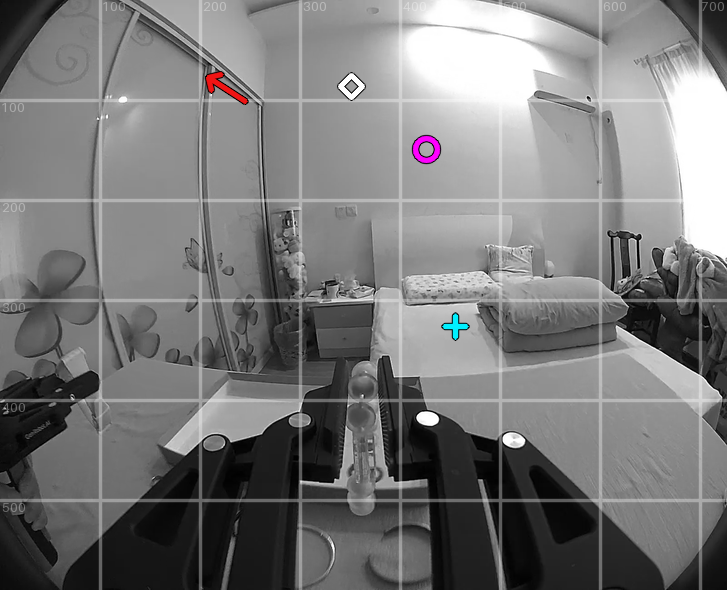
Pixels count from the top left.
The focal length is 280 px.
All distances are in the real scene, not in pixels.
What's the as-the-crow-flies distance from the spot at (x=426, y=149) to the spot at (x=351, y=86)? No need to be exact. The straight-line distance between the spot at (x=426, y=149) and the spot at (x=351, y=86) is 3 ft.
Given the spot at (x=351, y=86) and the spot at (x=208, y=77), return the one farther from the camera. Ranking the spot at (x=351, y=86) and the spot at (x=208, y=77) by depth, the farther comes out as the spot at (x=351, y=86).
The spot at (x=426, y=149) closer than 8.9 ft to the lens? yes
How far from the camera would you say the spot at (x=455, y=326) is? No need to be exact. The estimated depth of the spot at (x=455, y=326) from the camera is 5 ft.
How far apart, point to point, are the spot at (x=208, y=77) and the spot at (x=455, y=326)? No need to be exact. Straight-line distance, the spot at (x=208, y=77) to the spot at (x=455, y=326): 7 ft.
